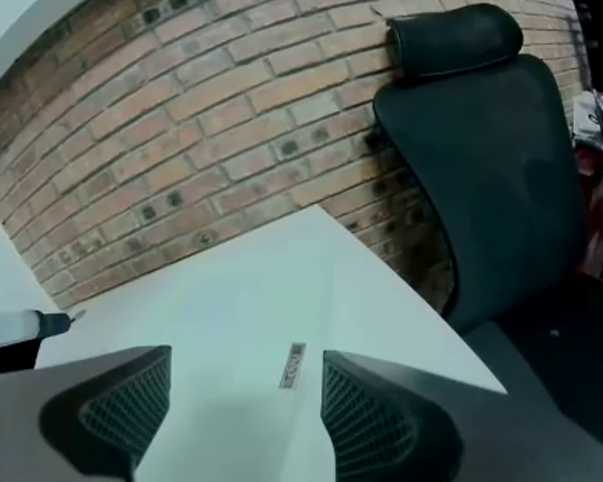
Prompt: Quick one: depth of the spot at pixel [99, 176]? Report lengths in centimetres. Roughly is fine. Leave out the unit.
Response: 41

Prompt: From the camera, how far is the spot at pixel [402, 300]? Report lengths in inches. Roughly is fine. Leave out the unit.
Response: 10

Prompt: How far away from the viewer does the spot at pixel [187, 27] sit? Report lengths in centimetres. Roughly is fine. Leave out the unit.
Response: 34

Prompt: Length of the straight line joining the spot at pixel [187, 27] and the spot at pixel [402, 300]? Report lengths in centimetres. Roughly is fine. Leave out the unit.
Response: 62

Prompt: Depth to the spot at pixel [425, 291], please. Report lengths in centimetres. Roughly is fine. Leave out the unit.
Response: 78

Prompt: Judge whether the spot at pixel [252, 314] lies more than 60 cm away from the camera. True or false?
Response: false

